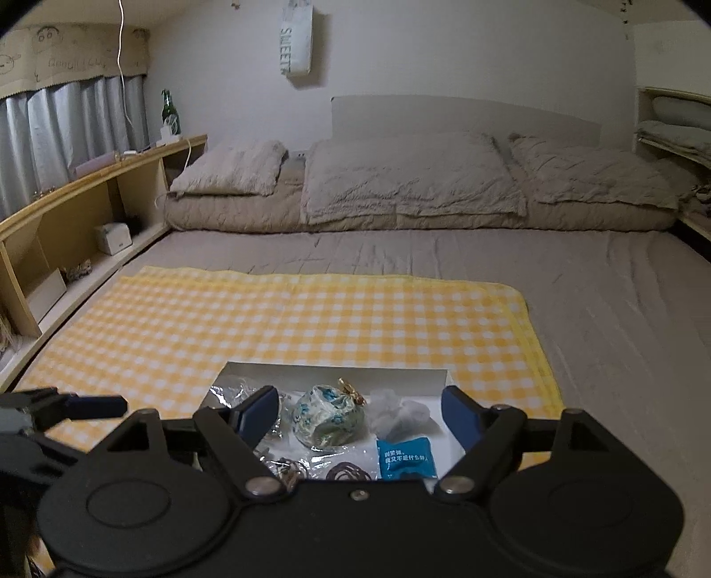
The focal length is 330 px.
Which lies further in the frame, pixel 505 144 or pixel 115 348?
pixel 505 144

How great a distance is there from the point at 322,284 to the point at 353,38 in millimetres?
1005

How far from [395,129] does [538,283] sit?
2.783ft

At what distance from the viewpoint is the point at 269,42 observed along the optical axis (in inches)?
37.47

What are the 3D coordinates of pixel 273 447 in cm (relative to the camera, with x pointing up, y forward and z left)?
(-17.1, 37.0, 11.0)

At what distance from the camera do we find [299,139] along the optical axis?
3.938ft

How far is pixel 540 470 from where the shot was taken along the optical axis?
55 millimetres

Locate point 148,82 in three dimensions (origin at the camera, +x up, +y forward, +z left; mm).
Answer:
(1049, 1006, 995)

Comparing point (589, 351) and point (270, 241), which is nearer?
point (589, 351)

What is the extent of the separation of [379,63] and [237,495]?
4.467 ft

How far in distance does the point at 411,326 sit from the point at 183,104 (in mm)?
1384

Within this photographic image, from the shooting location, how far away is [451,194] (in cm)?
93.2

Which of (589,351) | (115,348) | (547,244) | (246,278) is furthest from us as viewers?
(547,244)

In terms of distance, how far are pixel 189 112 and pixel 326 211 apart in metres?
0.888

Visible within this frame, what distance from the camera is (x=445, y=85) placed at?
103.4cm

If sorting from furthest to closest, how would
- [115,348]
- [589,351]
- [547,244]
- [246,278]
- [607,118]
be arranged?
[607,118], [547,244], [246,278], [115,348], [589,351]

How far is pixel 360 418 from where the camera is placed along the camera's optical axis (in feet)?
1.262

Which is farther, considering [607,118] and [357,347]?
[607,118]

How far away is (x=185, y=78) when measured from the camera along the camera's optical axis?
101.9cm

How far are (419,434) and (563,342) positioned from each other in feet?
1.075

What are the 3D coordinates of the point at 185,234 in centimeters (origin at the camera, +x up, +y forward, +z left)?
(25.9, 100.4, 61.7)

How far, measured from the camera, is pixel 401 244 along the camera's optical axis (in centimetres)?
87.1

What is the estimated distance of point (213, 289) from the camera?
2.332 ft
